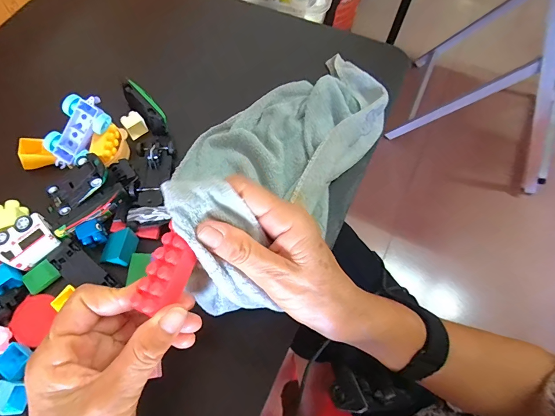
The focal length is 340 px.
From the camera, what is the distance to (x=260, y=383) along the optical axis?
0.265m

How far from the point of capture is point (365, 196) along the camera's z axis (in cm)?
132.7

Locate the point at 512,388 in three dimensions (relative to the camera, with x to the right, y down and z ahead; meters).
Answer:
(0.178, 0.137, 0.282)

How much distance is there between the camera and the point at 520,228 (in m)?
1.245

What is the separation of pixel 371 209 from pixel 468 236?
345 millimetres

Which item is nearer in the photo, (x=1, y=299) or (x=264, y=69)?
(x=1, y=299)

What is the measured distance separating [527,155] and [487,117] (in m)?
0.533

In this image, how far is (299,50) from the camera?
442mm

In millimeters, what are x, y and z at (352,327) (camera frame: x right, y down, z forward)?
(48, 78, 231)

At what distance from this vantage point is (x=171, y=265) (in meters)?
0.197

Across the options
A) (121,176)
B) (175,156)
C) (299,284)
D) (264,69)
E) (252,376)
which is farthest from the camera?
(264,69)

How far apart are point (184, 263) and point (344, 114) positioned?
22.9 cm

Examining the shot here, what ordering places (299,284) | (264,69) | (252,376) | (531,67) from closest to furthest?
(299,284) < (252,376) < (264,69) < (531,67)

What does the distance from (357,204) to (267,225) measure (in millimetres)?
1157

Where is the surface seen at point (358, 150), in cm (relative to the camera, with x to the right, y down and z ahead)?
(7.8, -5.7, 34.7)

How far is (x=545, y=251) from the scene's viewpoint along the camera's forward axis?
1.243m

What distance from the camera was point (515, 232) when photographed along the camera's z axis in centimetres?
125.7

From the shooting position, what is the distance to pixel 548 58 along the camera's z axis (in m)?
0.815

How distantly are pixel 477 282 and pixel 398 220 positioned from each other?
0.356 metres

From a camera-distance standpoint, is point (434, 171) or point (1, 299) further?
point (434, 171)

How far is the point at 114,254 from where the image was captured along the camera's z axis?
276 mm

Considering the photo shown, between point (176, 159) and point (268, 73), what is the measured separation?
0.206 metres
